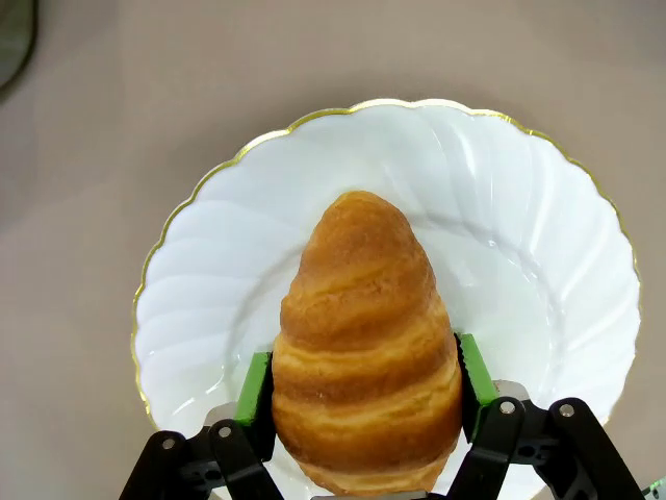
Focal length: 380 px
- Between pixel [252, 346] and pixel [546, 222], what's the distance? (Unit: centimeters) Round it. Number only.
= 12
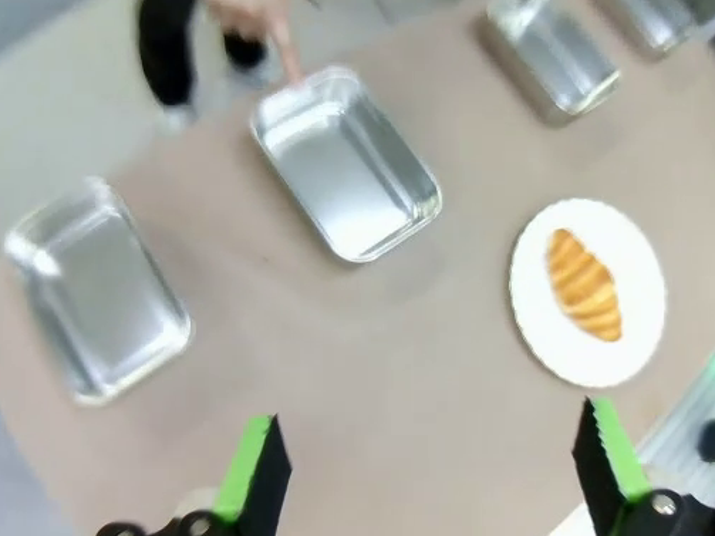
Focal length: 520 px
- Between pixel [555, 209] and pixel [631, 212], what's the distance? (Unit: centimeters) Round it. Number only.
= 14
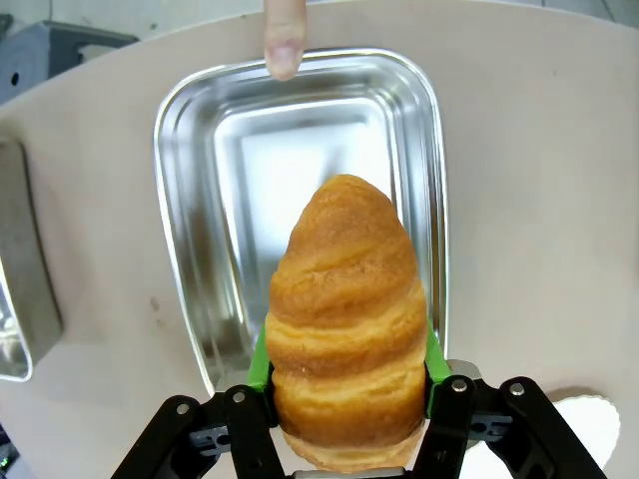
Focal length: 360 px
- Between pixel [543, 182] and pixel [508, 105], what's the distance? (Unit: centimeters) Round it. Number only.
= 5
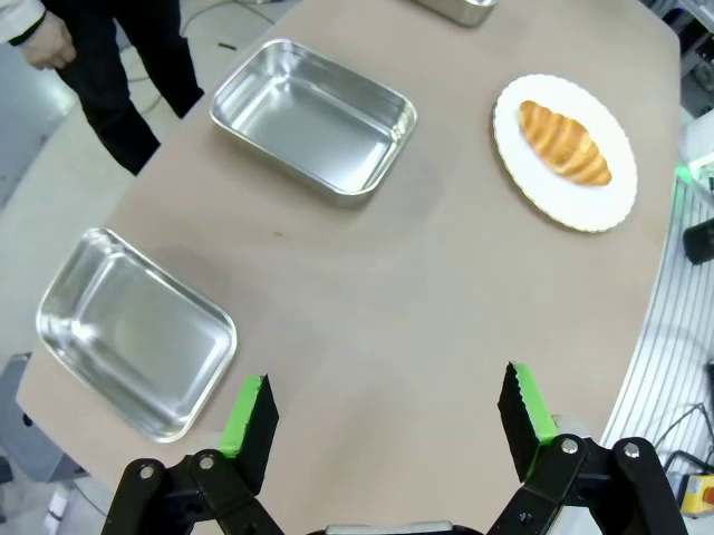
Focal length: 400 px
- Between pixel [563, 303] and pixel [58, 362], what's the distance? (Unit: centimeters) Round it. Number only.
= 55
